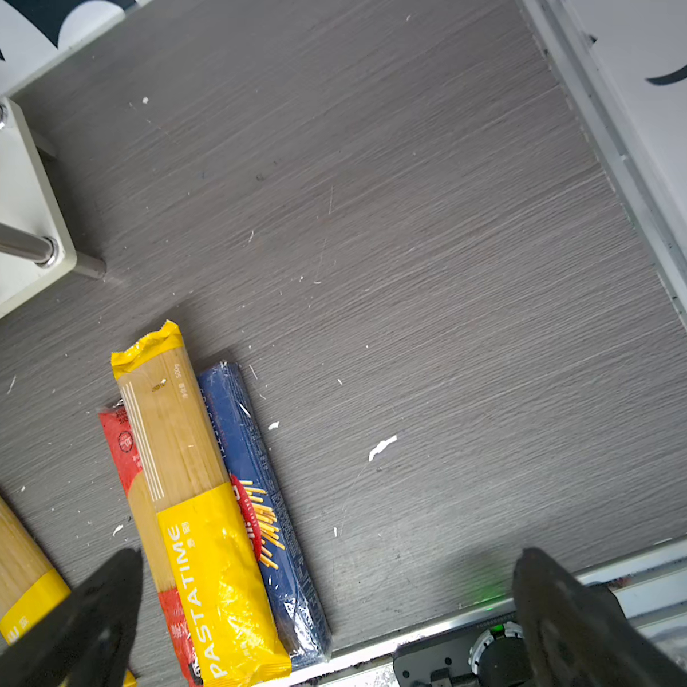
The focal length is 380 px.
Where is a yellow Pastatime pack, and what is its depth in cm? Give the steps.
Pixel: (220, 588)
Edges: (182, 603), (261, 578)
Size in the image = √((261 - 182)² + (603 - 578)²) = 83 px
True size ≈ 7.7 cm
Depth = focal length × true size / size in the image = 380 × 7.7 / 83 = 35.3 cm
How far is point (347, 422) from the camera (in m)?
0.388
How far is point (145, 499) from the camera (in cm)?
39.9
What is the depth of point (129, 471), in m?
0.406
